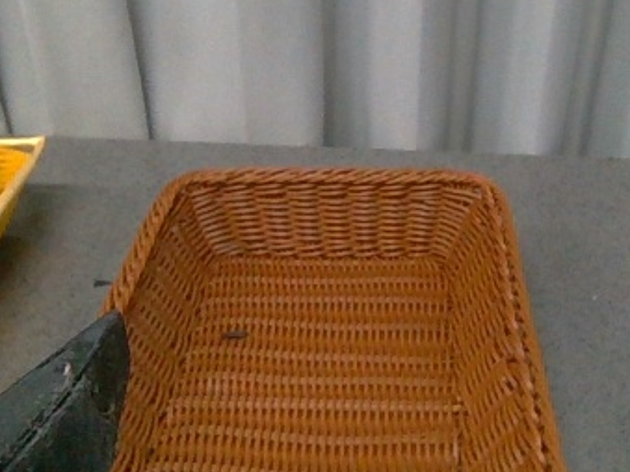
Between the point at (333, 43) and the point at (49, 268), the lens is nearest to the point at (49, 268).
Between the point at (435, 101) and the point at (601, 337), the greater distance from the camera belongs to the point at (435, 101).
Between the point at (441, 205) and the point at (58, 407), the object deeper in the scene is the point at (441, 205).
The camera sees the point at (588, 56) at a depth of 67 cm.
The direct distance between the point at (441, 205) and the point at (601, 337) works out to 14 cm.
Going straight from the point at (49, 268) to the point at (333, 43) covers 32 cm.
